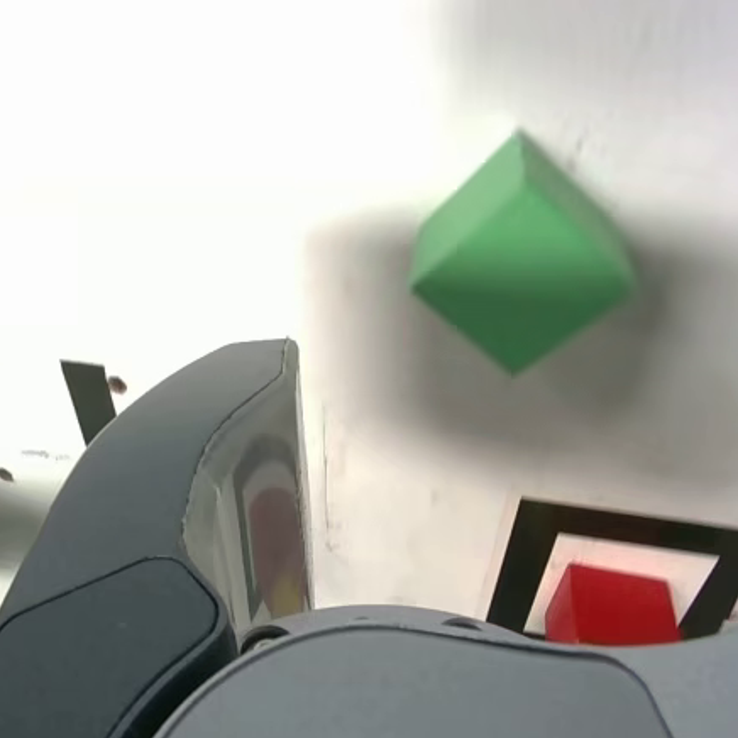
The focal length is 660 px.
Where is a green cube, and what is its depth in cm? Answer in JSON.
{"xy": [523, 254], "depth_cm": 16.0}
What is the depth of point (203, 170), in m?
0.21
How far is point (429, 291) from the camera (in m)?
0.17
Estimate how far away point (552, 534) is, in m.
0.27
